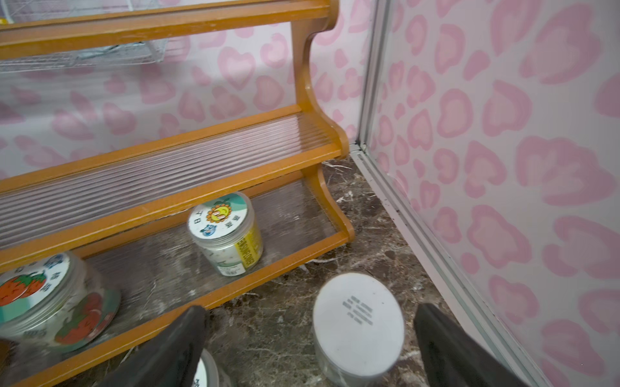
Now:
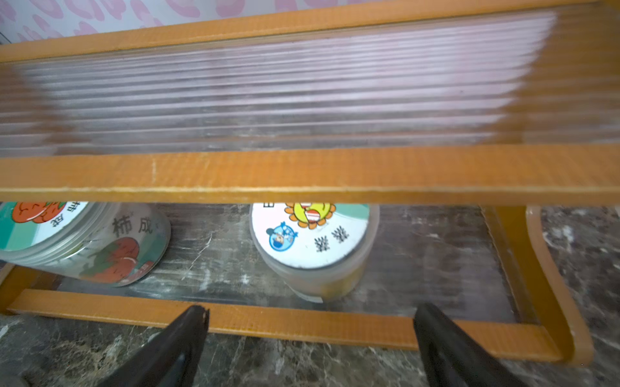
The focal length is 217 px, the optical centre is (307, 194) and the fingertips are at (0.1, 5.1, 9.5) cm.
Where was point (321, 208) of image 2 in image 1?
[224, 212]
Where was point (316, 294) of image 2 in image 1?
[238, 261]
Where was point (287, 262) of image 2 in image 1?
[214, 237]
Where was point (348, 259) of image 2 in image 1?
[243, 224]
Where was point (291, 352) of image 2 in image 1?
[236, 310]
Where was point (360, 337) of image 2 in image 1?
[269, 273]
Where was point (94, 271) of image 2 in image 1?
[70, 326]
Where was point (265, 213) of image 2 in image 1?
[197, 225]
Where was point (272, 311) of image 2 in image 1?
[216, 290]
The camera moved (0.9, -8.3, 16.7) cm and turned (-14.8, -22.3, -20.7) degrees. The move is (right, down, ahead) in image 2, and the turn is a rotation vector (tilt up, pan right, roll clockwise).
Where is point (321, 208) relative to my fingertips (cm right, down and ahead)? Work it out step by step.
Match in image 1: (224, 212)
Lens distortion: small
Corrected for the turn = (224, 212) rotated by (14.8, 22.3, 20.7) degrees = (319, 142)
Shift in y = 142 - 208 = -66 px
Pixels from centre = 142 - 194 = -52 px
Depth = (focal length × move down - pixels from centre × move ahead) / shift = (217 × (-8.3) - (-52) × 16.7) / (-66) = (-1801.1 - (-868.4)) / (-66) = -932.7 / (-66) = 14.1 cm
Right of the camera = (x - centre x) × depth / focal length = (321 - 307) × 14.1 / 217 = 0.9 cm
Down from the camera = (y - centre y) × depth / focal length = (208 - 194) × 14.1 / 217 = 0.9 cm
Offset = (right, down, depth) - fingertips = (0.9, 0.9, 14.1) - (0.1, 5.1, 9.5) = (0.8, -4.2, 4.6) cm
If I closed now, would that point be between the fingertips? no
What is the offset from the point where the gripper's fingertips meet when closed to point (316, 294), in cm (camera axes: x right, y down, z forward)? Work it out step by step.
Match in image 1: (238, 261)
Lens distortion: small
Corrected for the turn = (238, 261) rotated by (14.8, 22.3, 20.7) degrees = (316, 190)
Shift in y = 190 - 294 = -104 px
Pixels from centre = 190 - 194 = -4 px
Depth = (focal length × move down - pixels from centre × move ahead) / shift = (217 × (-8.3) - (-4) × 16.7) / (-104) = (-1801.1 - (-66.8)) / (-104) = -1734.3 / (-104) = 16.7 cm
Right of the camera ≈ 0.7 cm
Down from the camera ≈ 7.2 cm
Offset = (right, down, depth) - fingertips = (0.7, 7.2, 16.7) - (0.1, 5.1, 9.5) = (0.6, 2.1, 7.2) cm
If I closed now, would that point be between the fingertips? no
